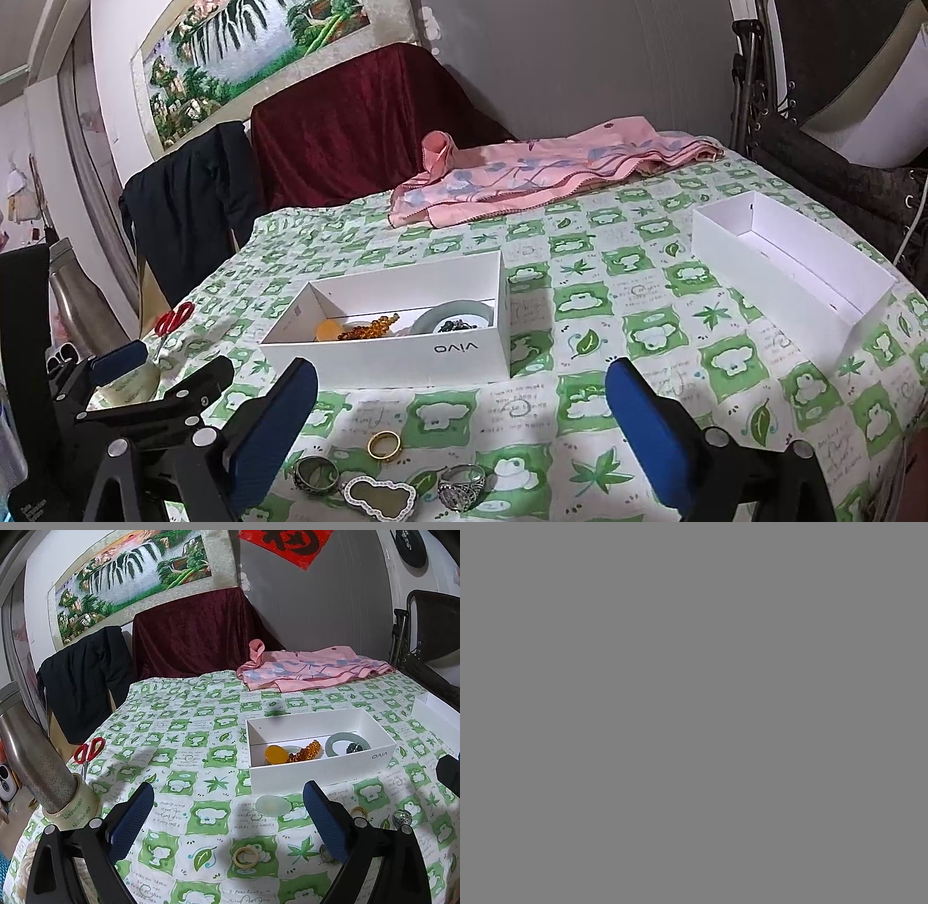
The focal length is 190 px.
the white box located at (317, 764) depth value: 17.2 cm
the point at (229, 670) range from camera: 61.0 cm
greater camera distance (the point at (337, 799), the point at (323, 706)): the point at (323, 706)
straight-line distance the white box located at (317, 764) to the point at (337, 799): 5.0 cm
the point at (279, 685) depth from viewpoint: 41.6 cm
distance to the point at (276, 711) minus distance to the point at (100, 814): 16.8 cm
